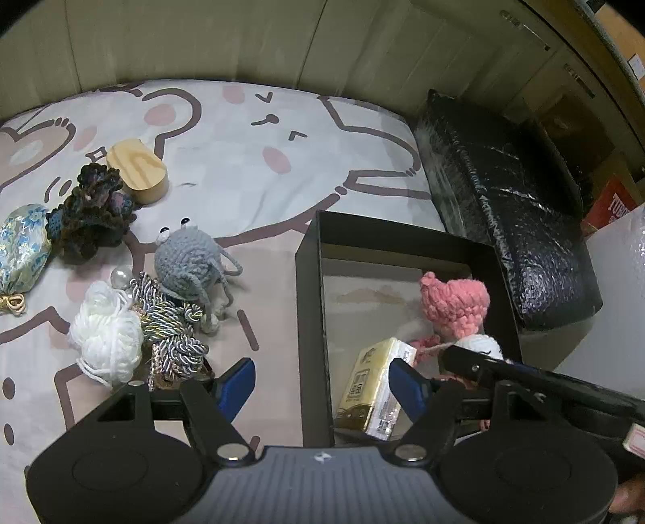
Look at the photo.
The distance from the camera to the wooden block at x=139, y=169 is 23.6 cm.
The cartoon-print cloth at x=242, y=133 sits 31.4 cm from the camera.
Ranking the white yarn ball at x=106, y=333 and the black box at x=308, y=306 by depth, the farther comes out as the black box.
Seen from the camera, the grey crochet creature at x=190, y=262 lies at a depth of 19.2 cm.
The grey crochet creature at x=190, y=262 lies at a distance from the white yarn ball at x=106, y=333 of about 7.5 cm.
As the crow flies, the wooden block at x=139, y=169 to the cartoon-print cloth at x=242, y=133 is 13.4 cm.
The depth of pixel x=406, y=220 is 33.6 cm.
